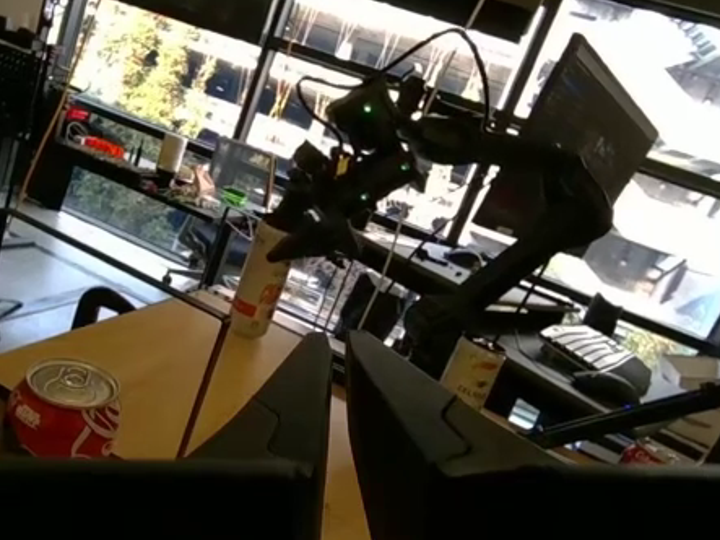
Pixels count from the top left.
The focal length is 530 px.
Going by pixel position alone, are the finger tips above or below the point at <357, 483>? Above
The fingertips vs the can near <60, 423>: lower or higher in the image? Higher
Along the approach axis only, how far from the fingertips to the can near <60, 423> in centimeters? 14.6cm
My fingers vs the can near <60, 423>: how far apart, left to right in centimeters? 13.5cm left
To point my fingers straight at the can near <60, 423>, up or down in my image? Down
